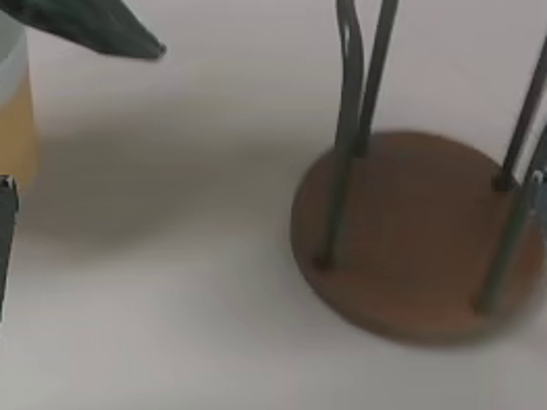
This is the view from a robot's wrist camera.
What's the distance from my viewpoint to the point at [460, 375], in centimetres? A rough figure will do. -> Its depth is about 32 cm.
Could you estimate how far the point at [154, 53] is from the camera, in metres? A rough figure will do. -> Approximately 0.23 m.
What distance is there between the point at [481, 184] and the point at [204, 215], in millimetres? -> Close to 120 mm.
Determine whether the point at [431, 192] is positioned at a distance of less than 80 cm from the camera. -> yes
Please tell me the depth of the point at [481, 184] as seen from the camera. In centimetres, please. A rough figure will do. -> I'd say 37 cm.
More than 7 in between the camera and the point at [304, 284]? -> yes
